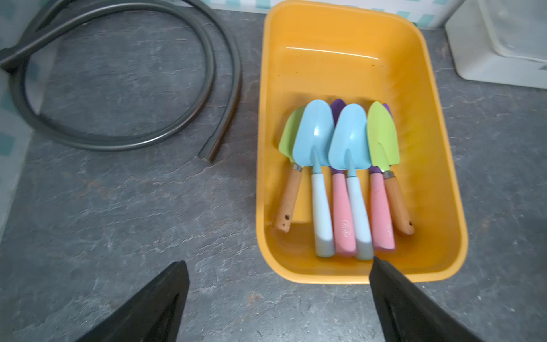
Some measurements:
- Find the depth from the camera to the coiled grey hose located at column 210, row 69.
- 30.2cm
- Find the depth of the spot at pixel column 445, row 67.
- 38.4cm
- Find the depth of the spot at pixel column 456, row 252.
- 21.8cm
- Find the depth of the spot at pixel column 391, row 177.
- 28.9cm
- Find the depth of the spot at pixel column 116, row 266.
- 23.5cm
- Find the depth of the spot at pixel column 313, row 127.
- 27.9cm
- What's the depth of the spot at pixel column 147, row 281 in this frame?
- 23.5cm
